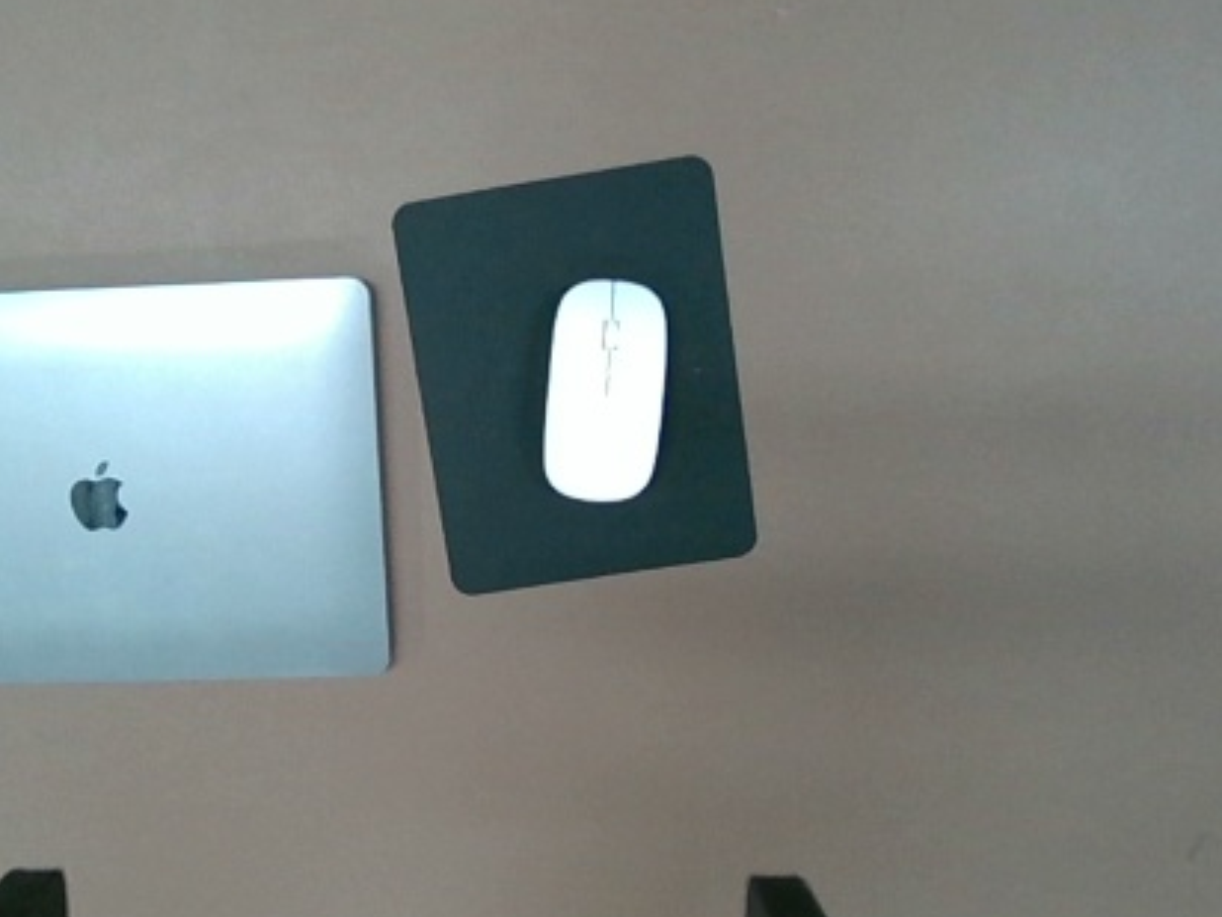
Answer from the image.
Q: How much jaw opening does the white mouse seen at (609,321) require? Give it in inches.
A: 2.2
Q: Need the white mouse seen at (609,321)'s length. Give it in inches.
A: 4.3
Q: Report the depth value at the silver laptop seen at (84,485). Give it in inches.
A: 24.0
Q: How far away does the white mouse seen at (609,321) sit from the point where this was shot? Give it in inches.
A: 22.4
